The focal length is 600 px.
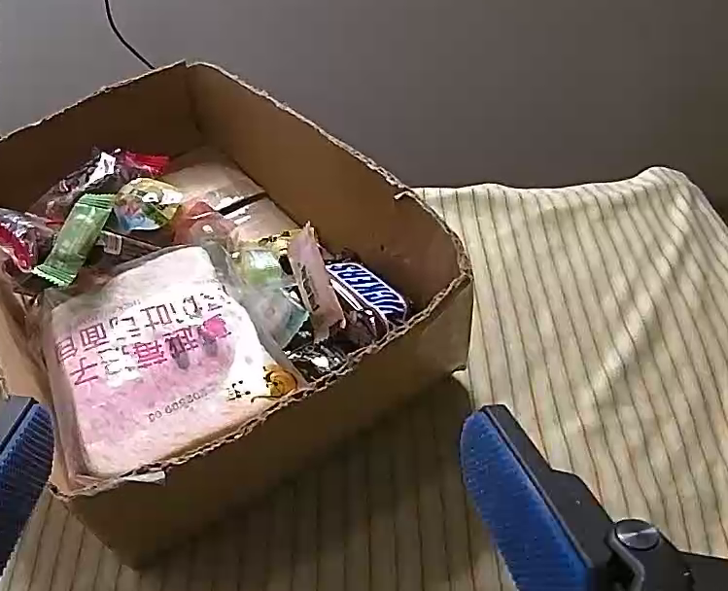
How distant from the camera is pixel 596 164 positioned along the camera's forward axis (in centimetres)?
68.9

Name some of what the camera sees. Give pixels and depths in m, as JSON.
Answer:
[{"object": "green wrapper", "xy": [75, 238], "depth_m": 0.236}, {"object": "large pink-printed bread packet", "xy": [151, 360], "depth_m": 0.208}, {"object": "striped table", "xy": [588, 315], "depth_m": 0.276}, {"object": "open cardboard box", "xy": [249, 491], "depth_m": 0.201}]

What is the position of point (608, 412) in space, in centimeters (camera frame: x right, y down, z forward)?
(10.6, 5.1, 23.9)

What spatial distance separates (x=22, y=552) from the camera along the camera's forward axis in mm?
197

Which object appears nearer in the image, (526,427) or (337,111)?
(526,427)

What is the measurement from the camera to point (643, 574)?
0.07 metres

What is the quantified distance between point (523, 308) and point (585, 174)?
1.600 ft

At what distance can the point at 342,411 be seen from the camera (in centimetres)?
20.0

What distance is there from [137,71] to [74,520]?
0.51 m

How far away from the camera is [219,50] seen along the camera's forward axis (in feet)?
1.86

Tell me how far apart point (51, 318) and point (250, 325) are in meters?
0.09

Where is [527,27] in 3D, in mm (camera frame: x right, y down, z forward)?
(180, -271, 565)

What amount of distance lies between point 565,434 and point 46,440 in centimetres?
19.8

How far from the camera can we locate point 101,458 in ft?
0.60

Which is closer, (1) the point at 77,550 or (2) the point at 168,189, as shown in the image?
(1) the point at 77,550

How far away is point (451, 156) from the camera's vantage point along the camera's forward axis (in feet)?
2.21

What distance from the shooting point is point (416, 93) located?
2.021ft

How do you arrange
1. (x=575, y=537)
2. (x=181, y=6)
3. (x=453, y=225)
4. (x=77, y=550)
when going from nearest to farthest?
1. (x=575, y=537)
2. (x=77, y=550)
3. (x=453, y=225)
4. (x=181, y=6)
